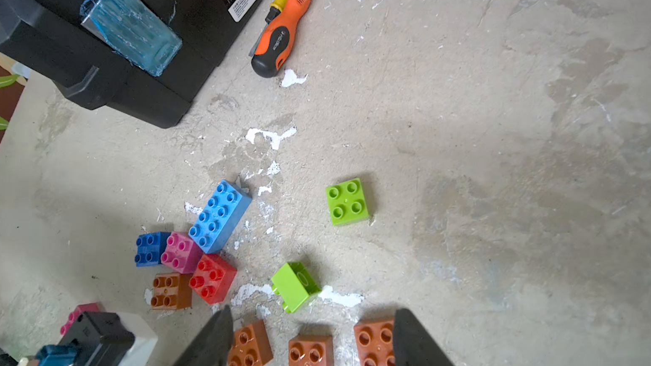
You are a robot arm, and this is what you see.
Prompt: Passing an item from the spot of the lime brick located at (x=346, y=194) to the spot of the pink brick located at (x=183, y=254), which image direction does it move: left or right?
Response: left

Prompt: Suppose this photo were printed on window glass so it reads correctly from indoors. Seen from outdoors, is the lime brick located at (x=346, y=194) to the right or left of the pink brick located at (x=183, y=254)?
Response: left

